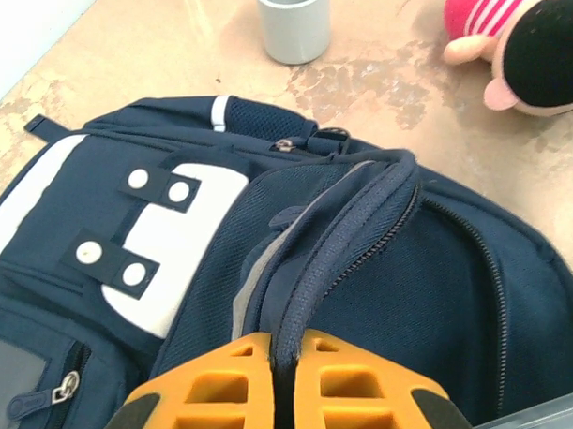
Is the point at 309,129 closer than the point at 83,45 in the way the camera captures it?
Yes

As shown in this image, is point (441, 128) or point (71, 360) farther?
point (441, 128)

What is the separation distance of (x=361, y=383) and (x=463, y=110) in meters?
0.36

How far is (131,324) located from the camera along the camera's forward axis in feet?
0.68

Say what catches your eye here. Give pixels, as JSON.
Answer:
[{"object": "student bag", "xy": [489, 291]}]

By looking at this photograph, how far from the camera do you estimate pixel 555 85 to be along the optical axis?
295mm

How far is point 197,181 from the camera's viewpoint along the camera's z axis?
243 millimetres

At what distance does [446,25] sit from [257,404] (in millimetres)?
435

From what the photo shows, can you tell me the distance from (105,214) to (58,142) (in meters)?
0.10

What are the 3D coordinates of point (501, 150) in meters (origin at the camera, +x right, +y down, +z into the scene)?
(0.196, -0.059, 0.335)

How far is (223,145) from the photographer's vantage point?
0.27 metres

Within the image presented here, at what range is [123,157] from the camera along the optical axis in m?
0.27

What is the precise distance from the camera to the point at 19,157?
0.39 meters

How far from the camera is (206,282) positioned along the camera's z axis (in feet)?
0.64

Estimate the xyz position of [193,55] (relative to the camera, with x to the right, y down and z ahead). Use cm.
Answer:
(-11.2, -19.2, 43.7)

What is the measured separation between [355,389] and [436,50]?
16.50 inches

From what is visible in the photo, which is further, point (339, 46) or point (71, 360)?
point (339, 46)

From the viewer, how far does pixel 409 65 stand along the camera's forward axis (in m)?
0.39
